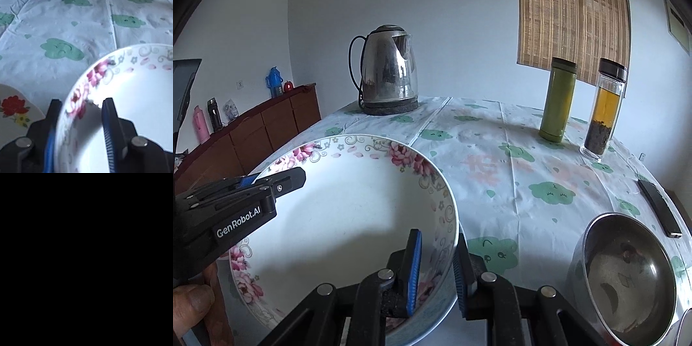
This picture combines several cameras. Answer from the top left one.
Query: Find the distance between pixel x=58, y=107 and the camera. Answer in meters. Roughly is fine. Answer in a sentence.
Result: Along the camera's viewing axis, pixel x=58, y=107 is 0.11 m out.
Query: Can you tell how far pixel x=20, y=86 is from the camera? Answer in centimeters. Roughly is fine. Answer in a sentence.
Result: The distance between the lens and pixel x=20, y=86 is 22 cm.
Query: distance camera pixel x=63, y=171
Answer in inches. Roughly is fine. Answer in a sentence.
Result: Along the camera's viewing axis, pixel x=63, y=171 is 3 in out.
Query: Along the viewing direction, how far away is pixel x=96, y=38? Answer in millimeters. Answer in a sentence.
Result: Pixel x=96, y=38 is at a depth of 301 mm.
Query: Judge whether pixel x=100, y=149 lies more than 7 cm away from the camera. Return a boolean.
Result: True
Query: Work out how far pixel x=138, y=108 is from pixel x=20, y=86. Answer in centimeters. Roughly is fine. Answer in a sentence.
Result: A string stretched from pixel x=138, y=108 to pixel x=20, y=86 would measure 14 cm.
